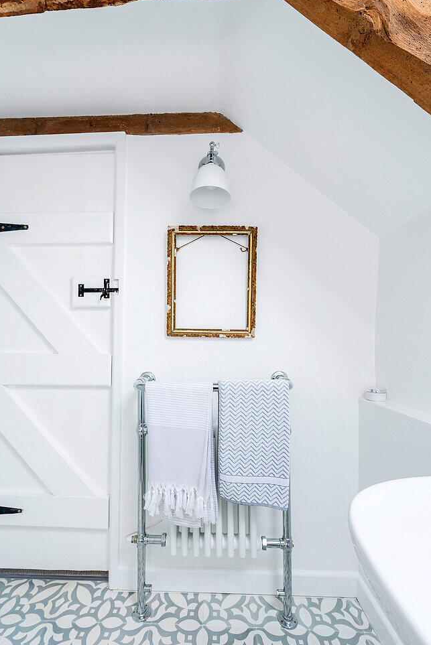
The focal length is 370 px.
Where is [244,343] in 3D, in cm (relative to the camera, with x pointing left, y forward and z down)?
(-13, 161, 9)

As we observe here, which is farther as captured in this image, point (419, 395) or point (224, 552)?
point (224, 552)

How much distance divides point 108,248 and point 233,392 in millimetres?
870

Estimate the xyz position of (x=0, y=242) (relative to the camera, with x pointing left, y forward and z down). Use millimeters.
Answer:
(998, 1695, -367)

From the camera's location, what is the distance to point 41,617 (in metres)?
1.36

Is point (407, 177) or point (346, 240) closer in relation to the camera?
point (407, 177)

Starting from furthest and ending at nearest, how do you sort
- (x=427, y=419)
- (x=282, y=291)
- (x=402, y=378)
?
(x=282, y=291) > (x=402, y=378) > (x=427, y=419)

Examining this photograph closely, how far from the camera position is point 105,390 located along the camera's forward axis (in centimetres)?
164

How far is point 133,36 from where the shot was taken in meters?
1.27

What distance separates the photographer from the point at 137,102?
1601 millimetres

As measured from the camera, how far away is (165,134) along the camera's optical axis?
1683 mm

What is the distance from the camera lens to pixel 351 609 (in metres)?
1.44

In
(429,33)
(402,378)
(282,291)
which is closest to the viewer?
(429,33)

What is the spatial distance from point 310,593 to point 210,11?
219cm

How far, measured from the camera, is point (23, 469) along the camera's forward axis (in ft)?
5.40

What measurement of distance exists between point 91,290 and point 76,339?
9.2 inches

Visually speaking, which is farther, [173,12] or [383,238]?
[383,238]

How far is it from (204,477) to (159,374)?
18.9 inches

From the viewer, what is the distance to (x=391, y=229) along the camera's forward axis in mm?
1479

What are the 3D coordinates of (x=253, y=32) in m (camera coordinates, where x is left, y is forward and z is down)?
(-0.12, 1.20, -0.91)

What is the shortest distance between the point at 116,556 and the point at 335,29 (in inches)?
75.5

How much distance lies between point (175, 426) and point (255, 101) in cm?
129

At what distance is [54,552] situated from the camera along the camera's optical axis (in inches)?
63.5
